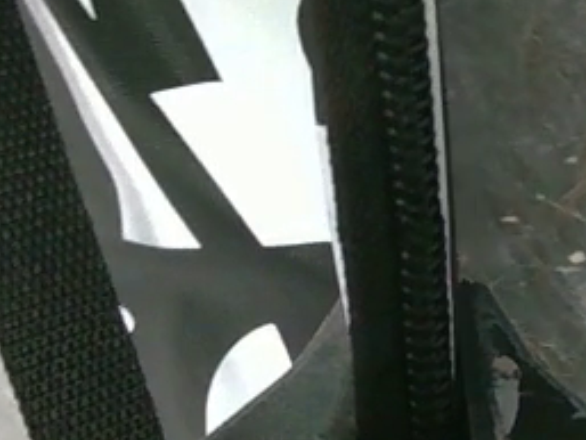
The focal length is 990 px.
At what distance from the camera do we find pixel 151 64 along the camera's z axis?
18.9 cm

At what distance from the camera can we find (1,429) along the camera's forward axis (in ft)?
1.50

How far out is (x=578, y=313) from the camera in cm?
20.4

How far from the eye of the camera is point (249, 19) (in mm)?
183

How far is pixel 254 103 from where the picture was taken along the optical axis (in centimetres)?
18.8

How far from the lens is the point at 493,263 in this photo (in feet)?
0.69

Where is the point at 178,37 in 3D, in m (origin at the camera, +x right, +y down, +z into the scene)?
(-0.020, -0.034, 0.186)

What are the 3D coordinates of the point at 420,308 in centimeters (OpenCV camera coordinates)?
(1.3, 0.9, 9.9)

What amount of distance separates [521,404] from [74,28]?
0.12 meters

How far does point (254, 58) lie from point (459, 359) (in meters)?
0.09

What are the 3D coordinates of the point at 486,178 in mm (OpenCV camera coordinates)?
(40, -8, 198)

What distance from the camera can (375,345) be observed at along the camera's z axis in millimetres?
100

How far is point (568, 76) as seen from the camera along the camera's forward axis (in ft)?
0.56

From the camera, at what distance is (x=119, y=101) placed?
0.19 meters

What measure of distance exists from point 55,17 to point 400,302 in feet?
0.37

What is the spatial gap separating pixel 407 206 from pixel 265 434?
0.03 meters
